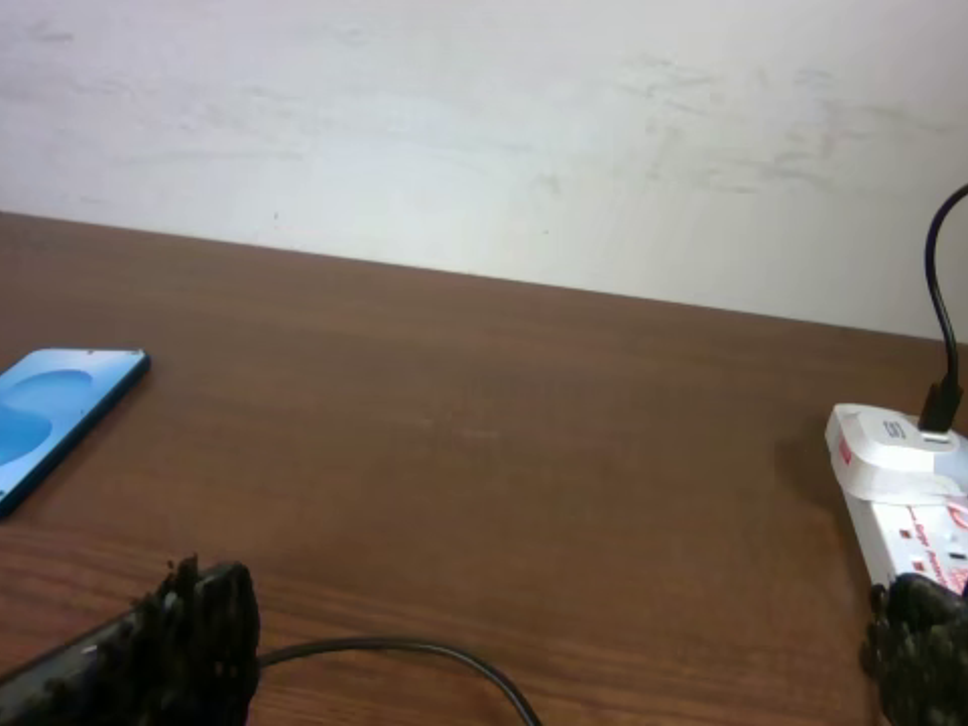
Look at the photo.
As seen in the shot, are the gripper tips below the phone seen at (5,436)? Yes
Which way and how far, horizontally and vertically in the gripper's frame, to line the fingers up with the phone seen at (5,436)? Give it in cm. Left by 31.3 cm / down by 11.3 cm
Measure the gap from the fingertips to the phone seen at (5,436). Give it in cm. Approx. 40.5 cm
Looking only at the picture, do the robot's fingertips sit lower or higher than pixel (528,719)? Higher
